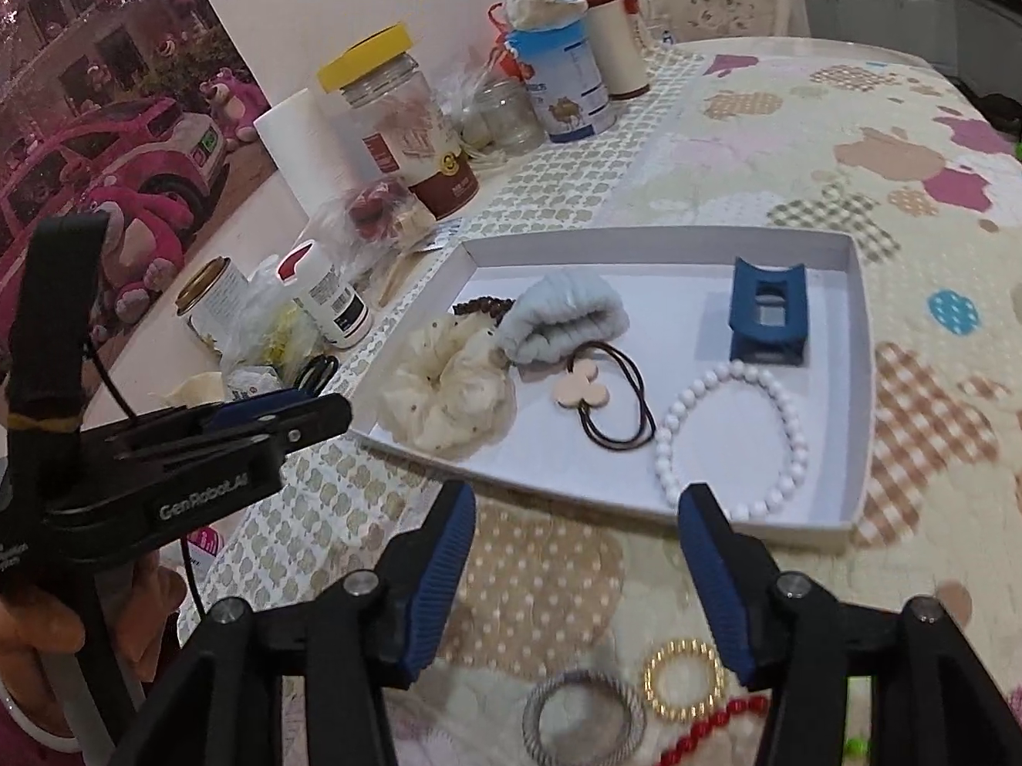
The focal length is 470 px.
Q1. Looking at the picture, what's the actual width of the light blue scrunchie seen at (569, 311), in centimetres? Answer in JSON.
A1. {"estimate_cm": 5.4}

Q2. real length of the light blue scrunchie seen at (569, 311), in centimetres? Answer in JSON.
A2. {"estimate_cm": 8.3}

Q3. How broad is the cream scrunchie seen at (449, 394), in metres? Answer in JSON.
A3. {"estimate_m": 0.090}

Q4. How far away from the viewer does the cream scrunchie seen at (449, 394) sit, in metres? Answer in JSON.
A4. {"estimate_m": 0.301}

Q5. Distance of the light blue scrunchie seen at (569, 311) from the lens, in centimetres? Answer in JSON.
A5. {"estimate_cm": 30.0}

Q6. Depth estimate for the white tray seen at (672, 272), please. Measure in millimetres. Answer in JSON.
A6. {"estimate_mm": 346}

